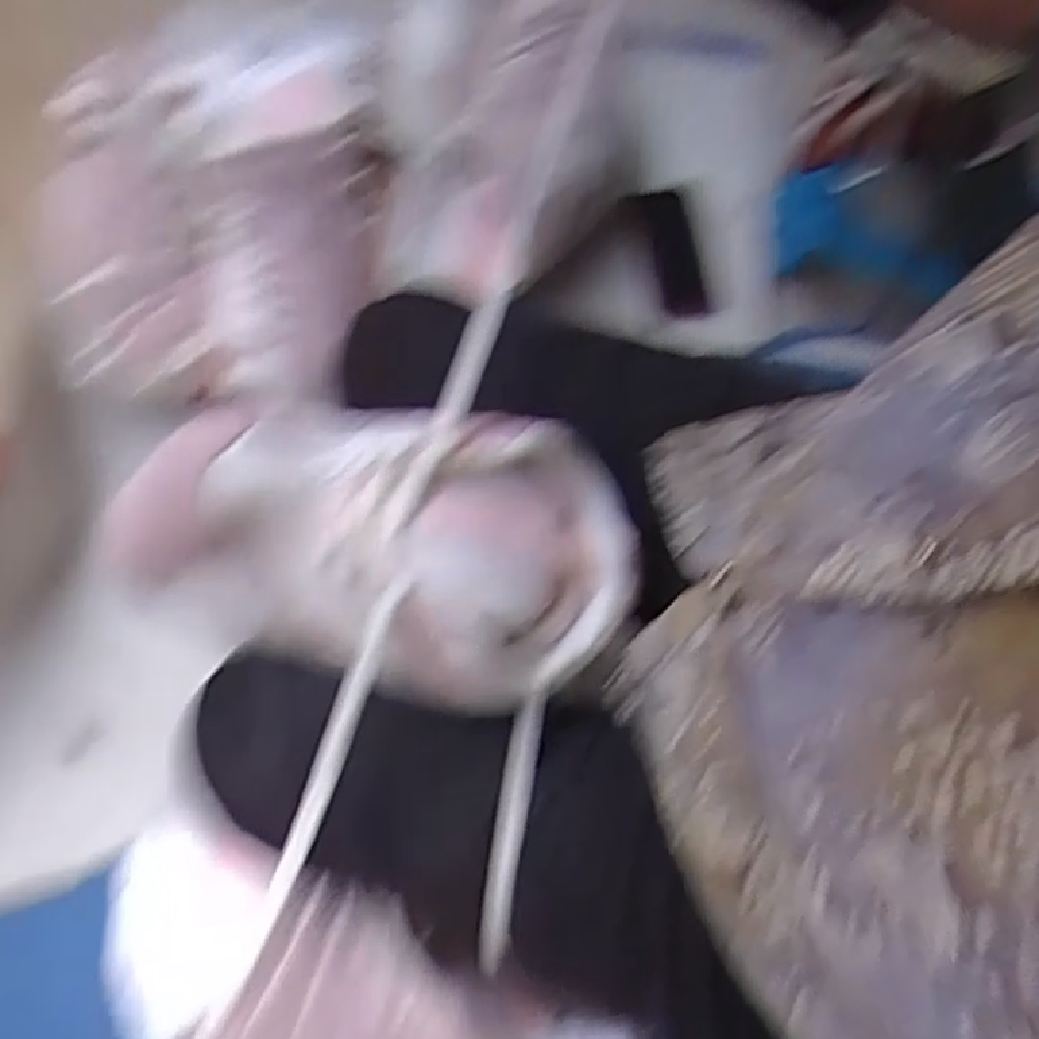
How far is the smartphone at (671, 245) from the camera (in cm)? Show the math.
Edge pixels: (656, 190), (691, 317)
Physical size across the line of sight ≈ 15.7 cm
Size in the image = √((691 − 656)² + (317 − 190)²) = 132 px
Focal length ≈ 890 px
Distance = focal length × physical size / size in the image = 890 × 15.7 / 132 = 105.9 cm
